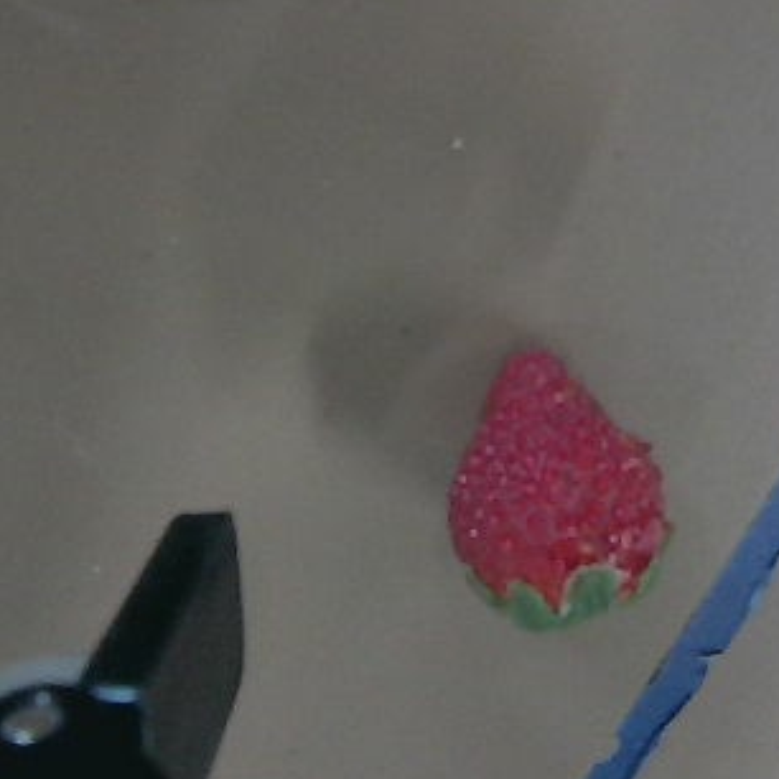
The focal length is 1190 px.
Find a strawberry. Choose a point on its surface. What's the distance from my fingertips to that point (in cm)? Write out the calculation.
Where the fingertips would meet: pixel (591, 542), depth ≈ 15.9 cm
Strawberry: pixel (556, 523), depth ≈ 16.0 cm
Ahead = object depth − fingertip depth = 16.0 − 15.9 = 0.1 cm
Right of the fingertips ≈ -0.5 cm
Down from the fingertips ≈ -0.2 cm
Distance = √(ahead² + right² + down²) = √(0.1² + (-0.5)² + (-0.2)²) = 0.5 cm
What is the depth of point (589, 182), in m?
0.162
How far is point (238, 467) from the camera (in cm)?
17.7
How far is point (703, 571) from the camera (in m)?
0.201
